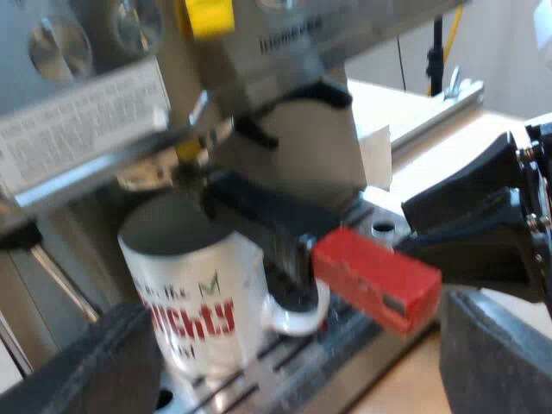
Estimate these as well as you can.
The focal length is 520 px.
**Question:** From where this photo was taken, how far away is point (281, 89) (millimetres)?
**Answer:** 246

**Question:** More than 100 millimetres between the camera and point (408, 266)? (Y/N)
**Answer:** Y

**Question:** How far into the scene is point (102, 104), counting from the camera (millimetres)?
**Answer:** 190

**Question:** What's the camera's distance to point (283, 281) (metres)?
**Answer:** 0.401

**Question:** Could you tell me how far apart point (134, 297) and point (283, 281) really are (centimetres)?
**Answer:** 11.0

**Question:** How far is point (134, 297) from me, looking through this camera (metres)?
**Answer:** 0.359

